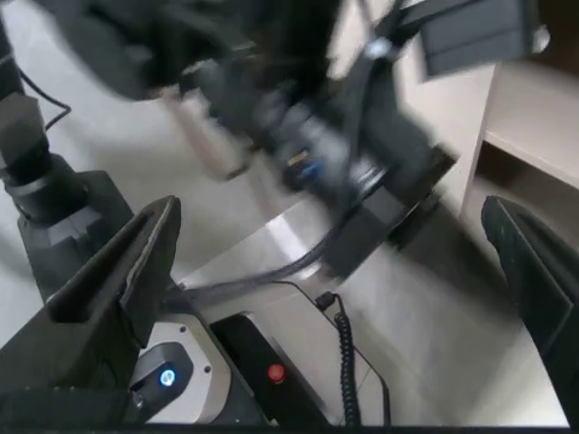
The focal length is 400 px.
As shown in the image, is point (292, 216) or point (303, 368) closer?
point (303, 368)

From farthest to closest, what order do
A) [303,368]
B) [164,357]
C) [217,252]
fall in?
[217,252]
[303,368]
[164,357]

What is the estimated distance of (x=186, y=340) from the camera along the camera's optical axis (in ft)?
1.656

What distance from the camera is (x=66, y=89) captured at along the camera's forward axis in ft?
2.191

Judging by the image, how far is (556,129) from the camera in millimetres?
615

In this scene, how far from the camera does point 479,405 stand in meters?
0.716

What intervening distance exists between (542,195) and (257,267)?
0.688 m

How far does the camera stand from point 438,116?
0.664 metres

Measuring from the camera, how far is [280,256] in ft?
3.387

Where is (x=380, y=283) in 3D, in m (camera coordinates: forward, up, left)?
(0.921, -0.158, -0.216)

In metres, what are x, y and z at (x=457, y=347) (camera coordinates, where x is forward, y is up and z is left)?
(0.791, -0.269, -0.346)

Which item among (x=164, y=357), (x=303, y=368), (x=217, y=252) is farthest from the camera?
(x=217, y=252)

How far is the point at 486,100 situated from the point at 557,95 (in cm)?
20.5

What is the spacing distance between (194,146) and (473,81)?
0.560m

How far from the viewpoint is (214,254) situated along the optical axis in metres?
1.069

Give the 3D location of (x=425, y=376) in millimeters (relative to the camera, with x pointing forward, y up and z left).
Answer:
(776, -321, -273)

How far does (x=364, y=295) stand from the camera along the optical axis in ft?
2.985

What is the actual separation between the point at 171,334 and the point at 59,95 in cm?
45.2

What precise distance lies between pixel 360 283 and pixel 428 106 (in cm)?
44.0

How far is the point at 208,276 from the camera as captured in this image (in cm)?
104.6

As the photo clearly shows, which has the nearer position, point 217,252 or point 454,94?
point 454,94

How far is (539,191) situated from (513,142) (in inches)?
12.10
